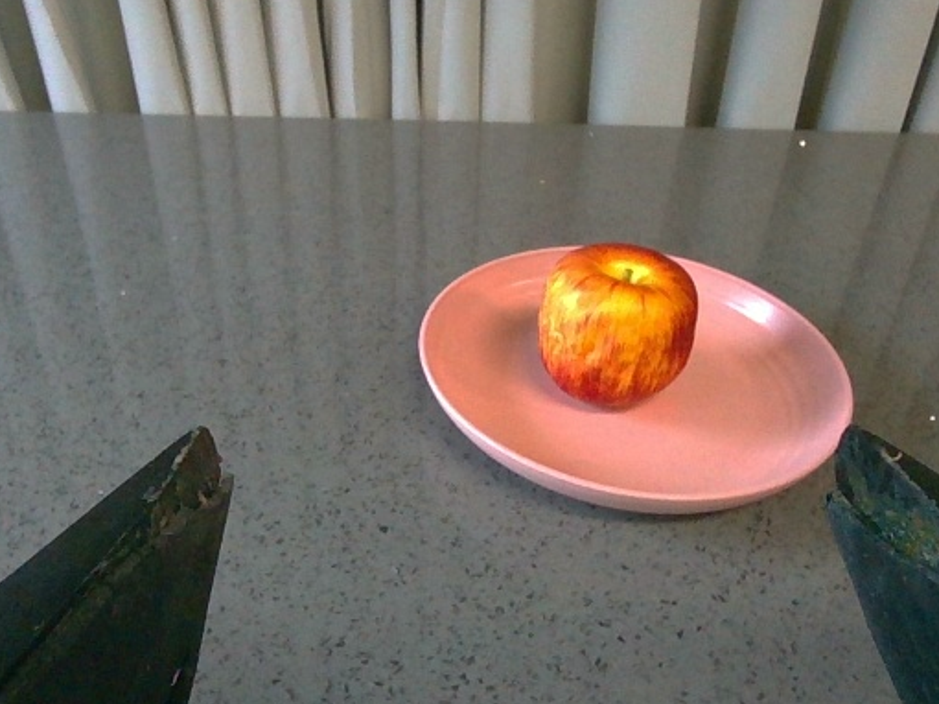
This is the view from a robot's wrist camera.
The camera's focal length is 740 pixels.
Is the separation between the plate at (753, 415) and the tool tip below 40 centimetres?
yes
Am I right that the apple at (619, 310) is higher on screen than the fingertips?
yes
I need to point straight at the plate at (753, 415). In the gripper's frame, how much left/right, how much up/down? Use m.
right by 0.130 metres, down by 0.149 metres
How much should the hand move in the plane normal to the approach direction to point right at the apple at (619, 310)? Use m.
right by 0.062 metres, down by 0.092 metres
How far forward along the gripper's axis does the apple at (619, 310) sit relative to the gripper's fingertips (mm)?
179 millimetres
